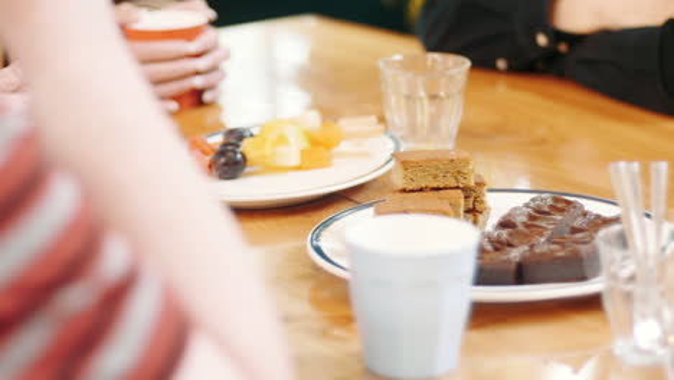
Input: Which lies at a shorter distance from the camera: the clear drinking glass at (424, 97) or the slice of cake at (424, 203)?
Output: The slice of cake
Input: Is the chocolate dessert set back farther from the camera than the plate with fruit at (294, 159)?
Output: No
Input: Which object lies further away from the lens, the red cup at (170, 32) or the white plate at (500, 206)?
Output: The red cup
